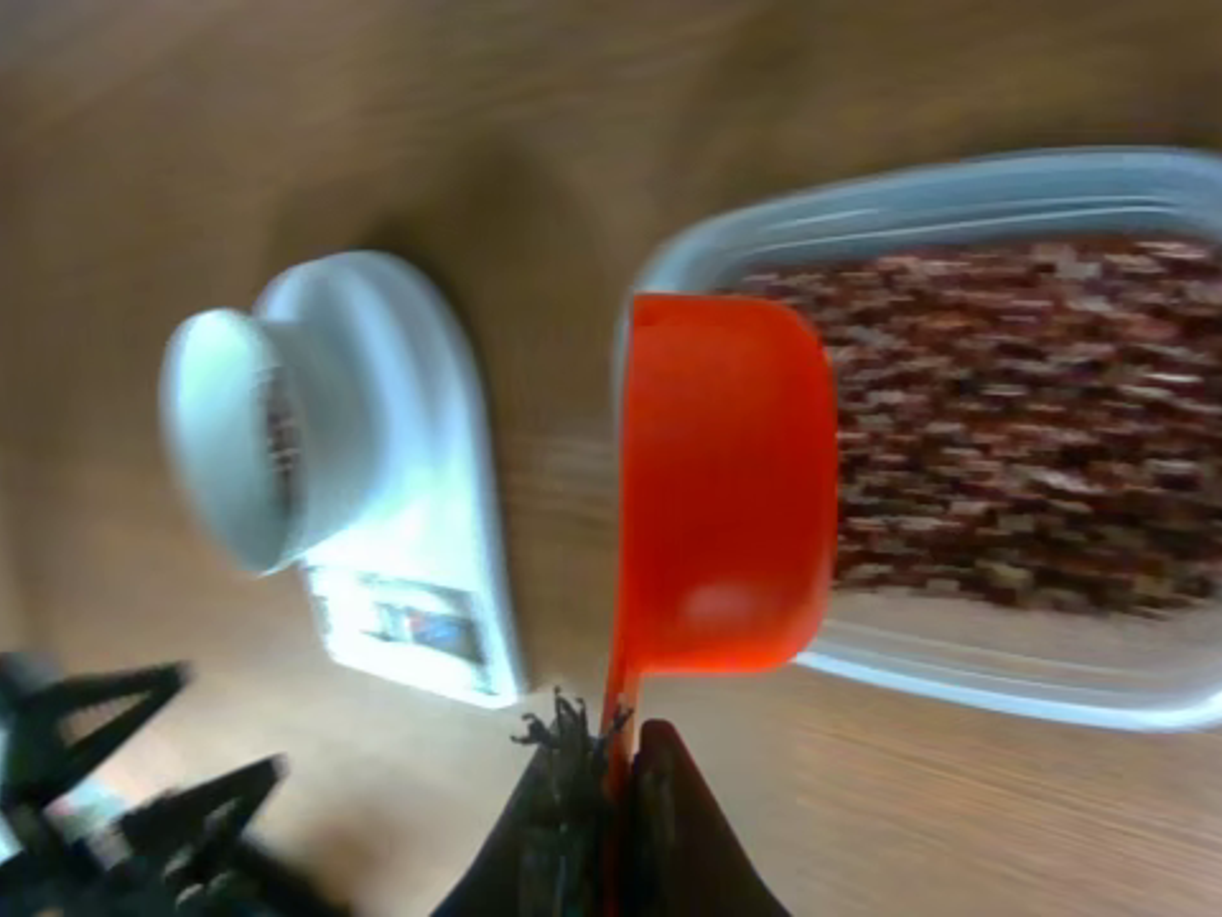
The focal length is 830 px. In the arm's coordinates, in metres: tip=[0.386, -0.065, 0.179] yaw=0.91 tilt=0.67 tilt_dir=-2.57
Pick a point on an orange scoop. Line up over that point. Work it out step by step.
Orange scoop: at (726, 383)
Where the gripper would land: (977, 495)
Error right in the image: about 0.001 m
Error up in the image: about 0.041 m
Image right, in the arm's axes = (cos(yaw), sin(yaw)) = (cos(0.91), sin(0.91)) = (0.614, 0.790)
Image up, in the arm's axes = (-sin(yaw), cos(yaw)) = (-0.790, 0.614)
Move = error right * image right + error up * image up = 0.001 * (0.614, 0.790) + 0.041 * (-0.790, 0.614) = (-0.032, 0.026) m
Target = tip + move = (0.386, -0.065) + (-0.032, 0.026) = (0.354, -0.039) m
Distance to move = sqrt((-0.032)^2 + 0.026^2) = 0.041 m
Lined up already (within 0.02 m)? 0.041 >= 0.02, so no
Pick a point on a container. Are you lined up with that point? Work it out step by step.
Container: at (1179, 673)
Where the gripper would land: (977, 495)
Error right in the image: about 0.048 m
Error up in the image: about -0.025 m
Image right, in the arm's axes = (cos(yaw), sin(yaw)) = (cos(0.91), sin(0.91)) = (0.614, 0.790)
Image up, in the arm's axes = (-sin(yaw), cos(yaw)) = (-0.790, 0.614)
Move = error right * image right + error up * image up = 0.048 * (0.614, 0.790) + (-0.025) * (-0.790, 0.614) = (0.049, 0.023) m
Target = tip + move = (0.386, -0.065) + (0.049, 0.023) = (0.435, -0.042) m
Distance to move = sqrt(0.049^2 + 0.023^2) = 0.054 m
Lined up (within 0.02 m)? 0.054 >= 0.02, so no
